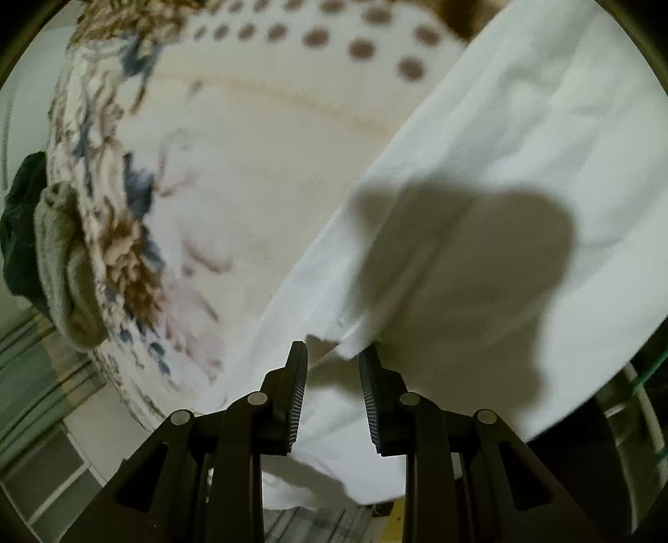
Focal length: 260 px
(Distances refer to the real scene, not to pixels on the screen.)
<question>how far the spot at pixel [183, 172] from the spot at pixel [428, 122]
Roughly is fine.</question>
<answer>approx. 15 cm</answer>
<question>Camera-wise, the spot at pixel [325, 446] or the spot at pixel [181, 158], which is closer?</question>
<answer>the spot at pixel [181, 158]</answer>
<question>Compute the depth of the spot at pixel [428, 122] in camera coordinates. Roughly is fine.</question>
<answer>approx. 8 cm</answer>
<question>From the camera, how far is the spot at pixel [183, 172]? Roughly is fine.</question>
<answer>approx. 14 cm</answer>
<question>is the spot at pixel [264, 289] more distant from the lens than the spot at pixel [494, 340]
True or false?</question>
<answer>true</answer>
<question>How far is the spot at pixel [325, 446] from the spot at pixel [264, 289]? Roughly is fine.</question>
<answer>approx. 15 cm</answer>
